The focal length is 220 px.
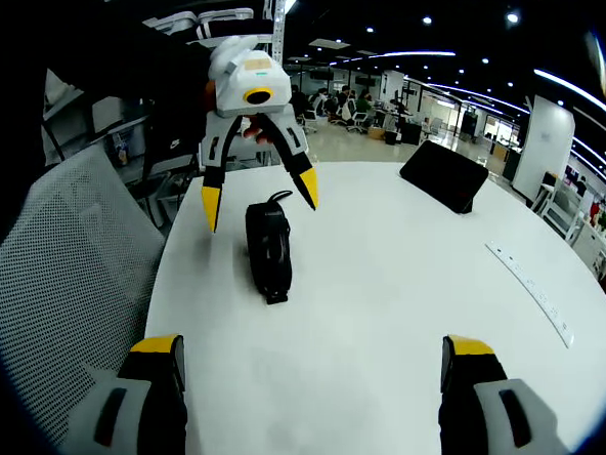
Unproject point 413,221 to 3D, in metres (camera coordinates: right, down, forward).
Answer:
(0.211, -0.013, 0.380)

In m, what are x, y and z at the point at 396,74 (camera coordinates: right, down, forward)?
(2.590, -4.349, 4.576)

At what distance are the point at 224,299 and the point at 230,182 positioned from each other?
33.6 centimetres

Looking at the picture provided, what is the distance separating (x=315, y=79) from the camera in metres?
5.01

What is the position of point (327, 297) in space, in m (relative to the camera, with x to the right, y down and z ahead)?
(0.028, 0.080, 0.239)

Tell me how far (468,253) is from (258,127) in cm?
39.3

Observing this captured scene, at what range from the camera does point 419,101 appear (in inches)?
179.37

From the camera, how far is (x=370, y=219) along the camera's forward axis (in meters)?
0.38

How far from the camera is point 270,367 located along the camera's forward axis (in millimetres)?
169

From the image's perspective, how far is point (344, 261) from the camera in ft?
0.95

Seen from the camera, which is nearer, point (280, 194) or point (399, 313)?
point (399, 313)

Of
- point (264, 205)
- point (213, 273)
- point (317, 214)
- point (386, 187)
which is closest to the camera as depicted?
point (264, 205)

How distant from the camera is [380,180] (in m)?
0.53

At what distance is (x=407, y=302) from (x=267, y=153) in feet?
3.30

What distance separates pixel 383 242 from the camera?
326 mm

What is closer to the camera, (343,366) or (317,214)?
(343,366)

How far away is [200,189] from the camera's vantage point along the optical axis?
0.47 meters

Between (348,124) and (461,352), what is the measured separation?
5.34m

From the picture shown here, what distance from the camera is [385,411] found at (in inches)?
5.08

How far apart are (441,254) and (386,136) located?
14.848ft

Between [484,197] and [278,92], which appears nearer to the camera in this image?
[278,92]

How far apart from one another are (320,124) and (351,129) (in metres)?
0.74

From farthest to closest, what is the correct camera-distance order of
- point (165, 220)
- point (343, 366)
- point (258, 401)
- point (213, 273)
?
1. point (165, 220)
2. point (213, 273)
3. point (343, 366)
4. point (258, 401)
